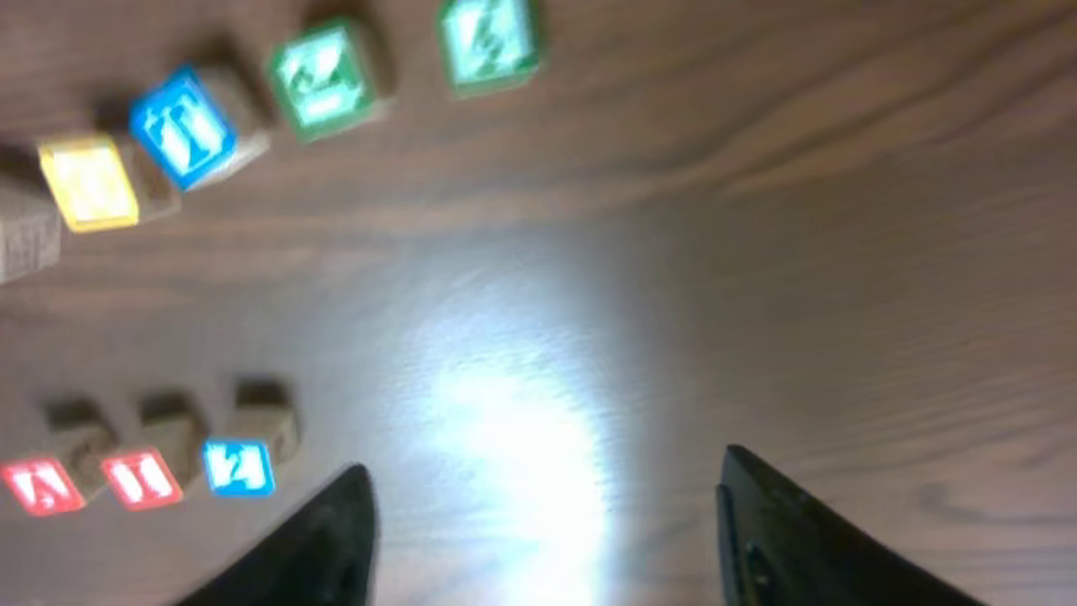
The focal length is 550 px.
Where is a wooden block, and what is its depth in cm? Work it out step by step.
Position in the image: (27, 209)
Edges: (30, 189), (30, 271)
Span in pixels = 271 - 189 = 82 px
True span ~ 3.7 cm
Depth = focal length * true span / span in pixels = 550 * 3.7 / 82 = 24.8 cm
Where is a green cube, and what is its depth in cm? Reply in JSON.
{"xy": [323, 69], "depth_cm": 19.4}
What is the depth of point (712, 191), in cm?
23.8
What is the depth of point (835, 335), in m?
0.262
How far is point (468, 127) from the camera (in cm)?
22.9
